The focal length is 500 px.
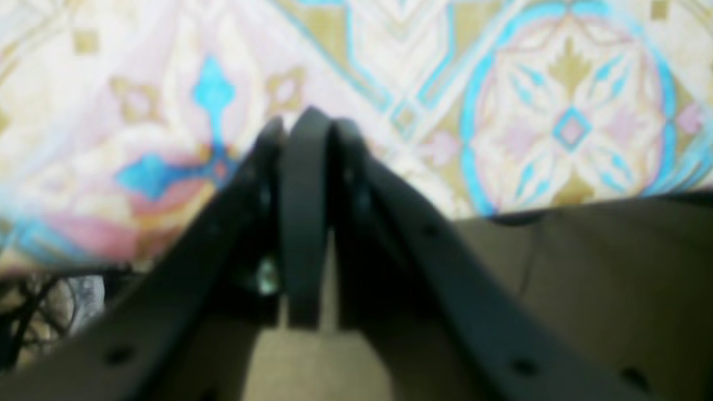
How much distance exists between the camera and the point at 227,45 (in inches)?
5.79

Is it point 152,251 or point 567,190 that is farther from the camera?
point 567,190

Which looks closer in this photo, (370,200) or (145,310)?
(145,310)

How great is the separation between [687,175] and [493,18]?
3.98 inches

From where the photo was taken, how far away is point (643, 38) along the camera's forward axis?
0.616 feet

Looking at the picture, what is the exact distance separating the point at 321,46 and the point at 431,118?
4.4 cm

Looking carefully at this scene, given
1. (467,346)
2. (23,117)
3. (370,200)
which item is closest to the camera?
(467,346)

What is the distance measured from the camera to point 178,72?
14.4 cm

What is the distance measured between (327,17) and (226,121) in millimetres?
45

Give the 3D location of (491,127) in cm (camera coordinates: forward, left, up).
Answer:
(17.6, -4.6, 2.5)

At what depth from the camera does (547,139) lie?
0.183m

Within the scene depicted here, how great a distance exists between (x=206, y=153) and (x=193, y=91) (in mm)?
19

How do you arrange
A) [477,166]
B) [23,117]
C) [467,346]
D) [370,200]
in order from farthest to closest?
[477,166] > [23,117] > [370,200] > [467,346]

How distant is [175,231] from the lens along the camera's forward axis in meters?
0.151

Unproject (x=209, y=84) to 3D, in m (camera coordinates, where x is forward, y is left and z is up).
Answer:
(0.147, 0.045, 0.035)

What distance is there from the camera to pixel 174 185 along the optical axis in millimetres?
149

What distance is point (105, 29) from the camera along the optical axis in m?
0.137

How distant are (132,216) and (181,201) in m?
0.015

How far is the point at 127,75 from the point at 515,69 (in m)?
0.127

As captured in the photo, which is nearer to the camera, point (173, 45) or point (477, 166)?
point (173, 45)

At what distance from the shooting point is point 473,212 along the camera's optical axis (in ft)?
0.588

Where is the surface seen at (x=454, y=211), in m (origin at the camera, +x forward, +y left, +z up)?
(0.177, -0.033, -0.004)

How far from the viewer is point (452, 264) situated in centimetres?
7.6
